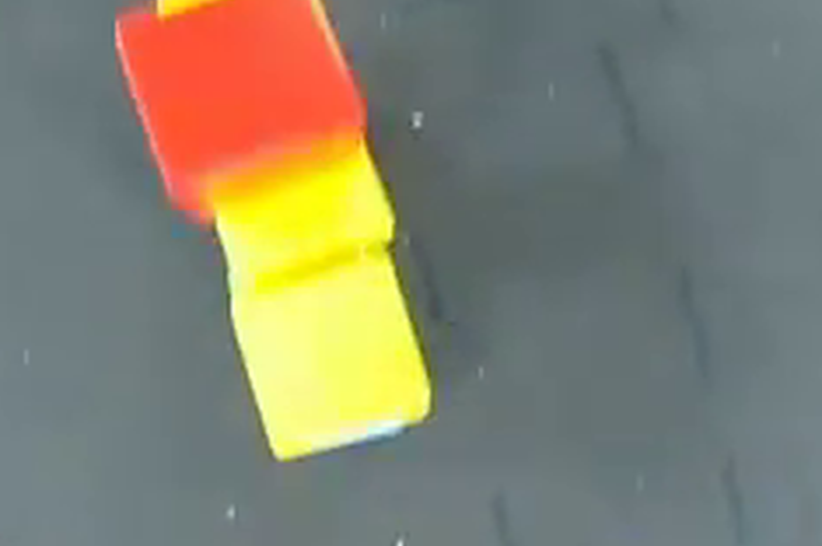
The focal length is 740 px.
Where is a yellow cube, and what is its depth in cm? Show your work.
Position in the image: (334, 358)
Opposite edges: (248, 381), (409, 333)
Apparent size = sqrt((409 - 248)^2 + (381 - 333)^2) = 168 px
Physical size ≈ 2.9 cm
Depth = focal length * physical size / apparent size = 740 * 2.9 / 168 = 12.8 cm
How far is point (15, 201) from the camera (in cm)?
21.9
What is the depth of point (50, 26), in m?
0.217
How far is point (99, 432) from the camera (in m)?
0.220
